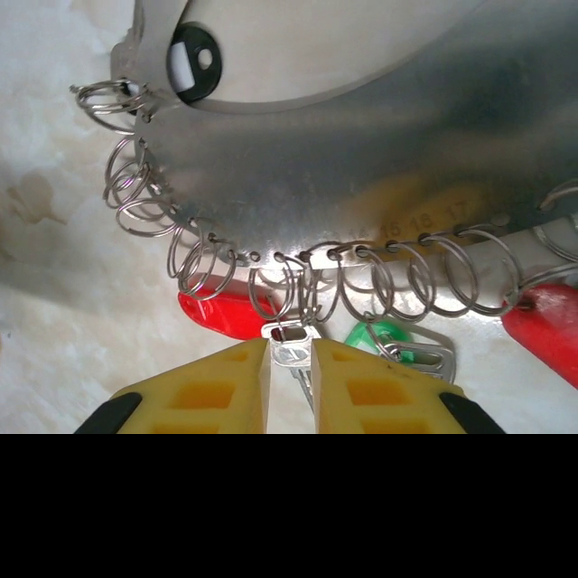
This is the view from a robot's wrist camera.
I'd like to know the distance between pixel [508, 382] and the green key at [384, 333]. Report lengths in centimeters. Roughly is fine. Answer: ~4 cm
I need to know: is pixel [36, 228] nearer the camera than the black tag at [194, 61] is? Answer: Nope
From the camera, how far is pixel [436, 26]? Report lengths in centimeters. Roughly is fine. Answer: 9 cm from the camera.
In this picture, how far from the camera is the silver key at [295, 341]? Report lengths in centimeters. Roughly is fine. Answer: Looks like 13 cm.
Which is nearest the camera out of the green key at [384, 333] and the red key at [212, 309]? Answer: The green key, by the look of it.
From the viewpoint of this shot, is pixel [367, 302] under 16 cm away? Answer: Yep
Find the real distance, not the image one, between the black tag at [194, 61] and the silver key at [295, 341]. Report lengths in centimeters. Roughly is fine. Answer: Estimated: 10 cm.
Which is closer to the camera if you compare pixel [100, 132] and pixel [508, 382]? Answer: That's pixel [508, 382].
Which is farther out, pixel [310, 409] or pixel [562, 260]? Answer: Looks like pixel [310, 409].
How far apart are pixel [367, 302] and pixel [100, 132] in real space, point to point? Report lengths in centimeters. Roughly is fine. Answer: Looks like 12 cm.
